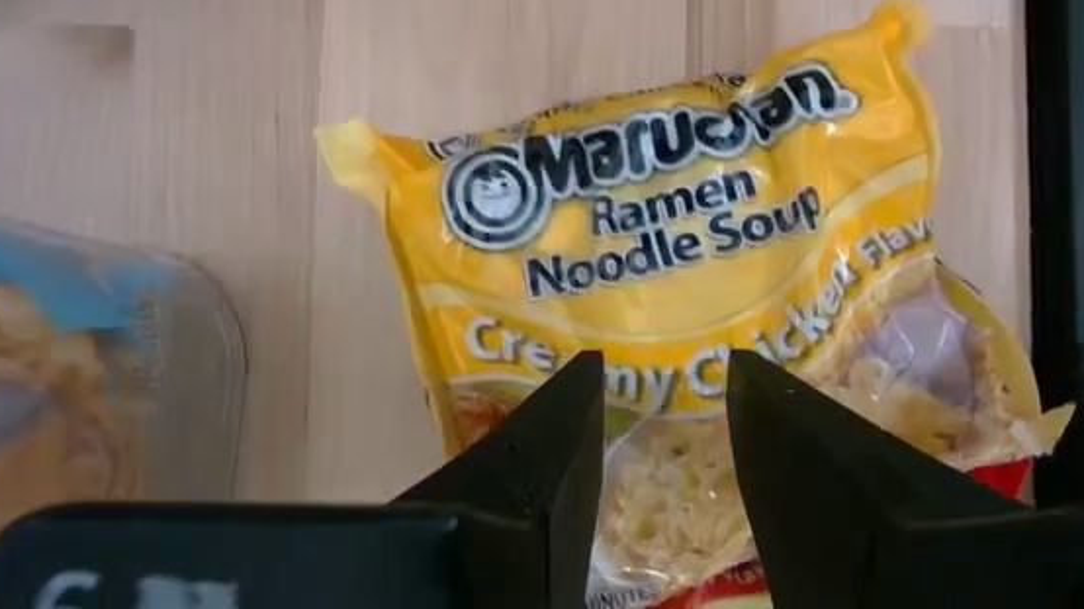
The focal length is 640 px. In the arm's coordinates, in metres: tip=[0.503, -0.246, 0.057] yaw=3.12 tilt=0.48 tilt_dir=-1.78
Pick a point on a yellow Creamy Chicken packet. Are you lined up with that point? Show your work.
Yellow Creamy Chicken packet: pixel (697, 298)
Going straight down, the gripper lands at: (644, 369)
Offset right in the image ≈ 0.011 m
Offset up in the image ≈ 0.014 m
Image right, in the arm's axes = (cos(yaw), sin(yaw)) = (cos(3.12), sin(3.12)) = (-1.000, 0.022)
Image up, in the arm's axes = (-sin(yaw), cos(yaw)) = (-0.022, -1.000)
Move = offset right * image right + offset up * image up = 0.011 * (-1.000, 0.022) + 0.014 * (-0.022, -1.000) = (-0.011, -0.014) m
New position = tip + move = (0.503, -0.246) + (-0.011, -0.014) = (0.492, -0.260) m
Distance to move = sqrt((-0.011)^2 + (-0.014)^2) = 0.018 m
Lined up (within 0.02 m)? 0.018 < 0.02, so yes
